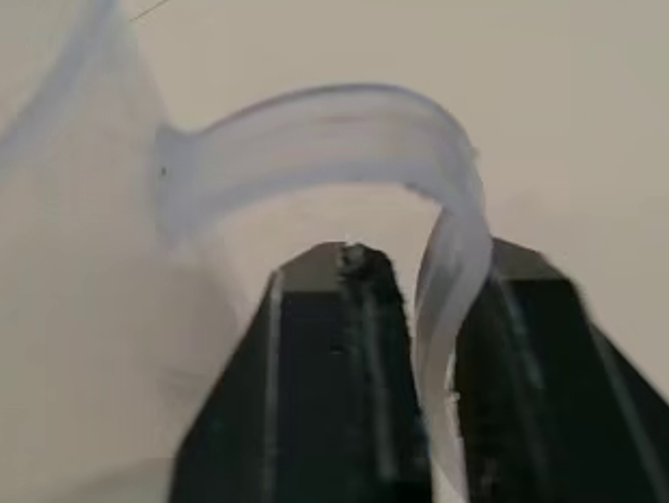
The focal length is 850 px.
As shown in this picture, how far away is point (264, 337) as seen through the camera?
0.231 feet

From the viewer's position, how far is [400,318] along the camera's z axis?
74 mm

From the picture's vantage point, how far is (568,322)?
7.2cm

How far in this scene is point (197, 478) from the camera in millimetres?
65

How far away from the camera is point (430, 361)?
0.265 ft
